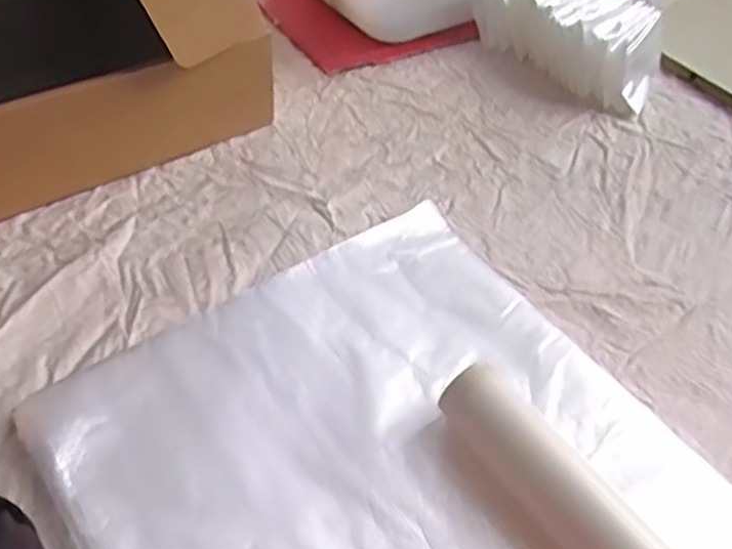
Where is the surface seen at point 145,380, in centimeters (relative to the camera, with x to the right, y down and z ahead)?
(-12.6, 6.1, 43.4)

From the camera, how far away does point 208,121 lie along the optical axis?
57.8 cm

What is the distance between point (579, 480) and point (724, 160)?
1.191 ft

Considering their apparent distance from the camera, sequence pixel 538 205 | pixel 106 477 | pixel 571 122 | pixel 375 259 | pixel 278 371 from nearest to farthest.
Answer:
pixel 106 477, pixel 278 371, pixel 375 259, pixel 538 205, pixel 571 122

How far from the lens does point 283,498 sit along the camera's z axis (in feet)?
1.310

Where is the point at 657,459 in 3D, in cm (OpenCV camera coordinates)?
(16.3, 10.3, 43.1)

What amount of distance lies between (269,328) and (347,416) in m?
0.074

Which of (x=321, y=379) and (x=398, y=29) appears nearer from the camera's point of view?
(x=321, y=379)

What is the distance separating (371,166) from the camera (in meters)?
0.598

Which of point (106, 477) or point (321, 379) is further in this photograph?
point (321, 379)

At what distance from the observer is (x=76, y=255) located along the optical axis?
0.505 metres

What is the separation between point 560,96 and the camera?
26.87 inches

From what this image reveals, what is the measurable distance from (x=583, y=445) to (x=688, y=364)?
10.8 cm

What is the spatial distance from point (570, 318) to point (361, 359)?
150mm

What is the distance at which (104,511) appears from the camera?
381mm

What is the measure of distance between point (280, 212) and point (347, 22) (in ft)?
0.883

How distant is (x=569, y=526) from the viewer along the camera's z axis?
396mm

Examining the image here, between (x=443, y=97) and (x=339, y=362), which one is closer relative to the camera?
(x=339, y=362)

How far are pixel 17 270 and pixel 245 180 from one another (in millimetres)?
172

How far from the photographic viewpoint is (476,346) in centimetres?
47.2

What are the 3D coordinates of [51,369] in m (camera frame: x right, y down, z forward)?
(-0.188, 0.057, 0.452)

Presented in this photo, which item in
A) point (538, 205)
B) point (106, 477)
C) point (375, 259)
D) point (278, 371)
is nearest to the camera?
point (106, 477)

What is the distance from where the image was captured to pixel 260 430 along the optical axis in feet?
1.383
